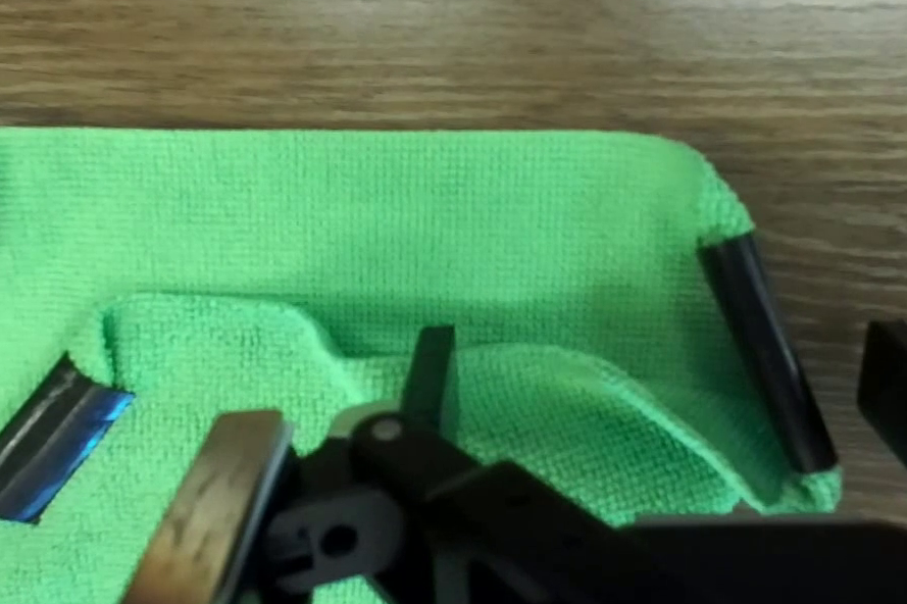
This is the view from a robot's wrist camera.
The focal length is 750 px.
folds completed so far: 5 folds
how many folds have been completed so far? 5 folds
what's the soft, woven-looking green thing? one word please cloth
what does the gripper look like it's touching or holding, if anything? looks like the folded fabric, but it's hard to be sure
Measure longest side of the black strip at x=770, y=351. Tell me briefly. Maybe 54 millimetres.
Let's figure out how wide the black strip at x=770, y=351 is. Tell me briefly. Around 11 millimetres across.
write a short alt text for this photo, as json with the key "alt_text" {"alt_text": "a robot gripper over a green cloth with black strips on its corners, on a wooden surface"}
